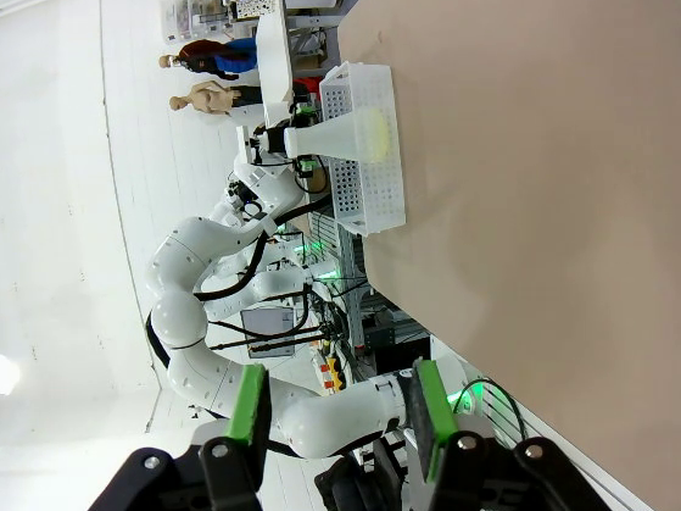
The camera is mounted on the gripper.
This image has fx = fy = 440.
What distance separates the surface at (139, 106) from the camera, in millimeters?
Around 4038 millimeters.

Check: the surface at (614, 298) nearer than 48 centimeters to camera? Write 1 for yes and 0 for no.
1

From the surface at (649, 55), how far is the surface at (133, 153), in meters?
Around 4.62 meters.

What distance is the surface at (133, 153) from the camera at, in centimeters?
Around 411 centimeters.

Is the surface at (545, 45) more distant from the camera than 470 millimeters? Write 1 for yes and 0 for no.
0

